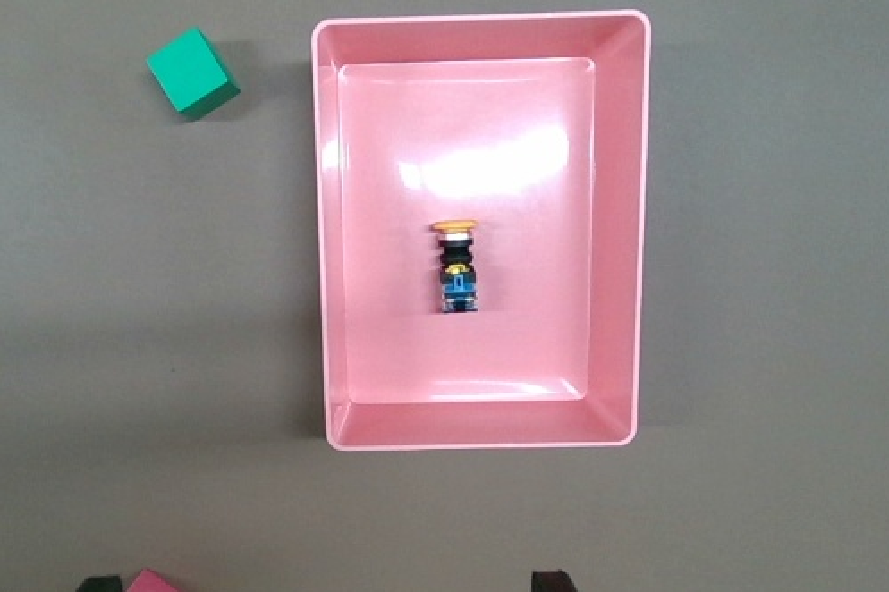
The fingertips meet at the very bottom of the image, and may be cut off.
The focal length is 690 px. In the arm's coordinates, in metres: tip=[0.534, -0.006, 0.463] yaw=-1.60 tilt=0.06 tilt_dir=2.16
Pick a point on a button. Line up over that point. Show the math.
Button: pixel (458, 269)
Going straight down, the gripper lands at: (384, 319)
Error right in the image ≈ 0.064 m
Error up in the image ≈ 0.047 m
Image right, in the arm's axes = (cos(yaw), sin(yaw)) = (cos(-1.60), sin(-1.60)) = (-0.029, -1.000)
Image up, in the arm's axes = (-sin(yaw), cos(yaw)) = (1.000, -0.029)
Move = error right · image right + error up · image up = 0.064 · (-0.029, -1.000) + 0.047 · (1.000, -0.029) = (0.045, -0.065) m
New position = tip + move = (0.534, -0.006) + (0.045, -0.065) = (0.579, -0.071) m
Length of the move = √(0.045² + (-0.065)²) = 0.079 m
Lined up already (within 0.02 m)? 0.079 ≥ 0.02, so no
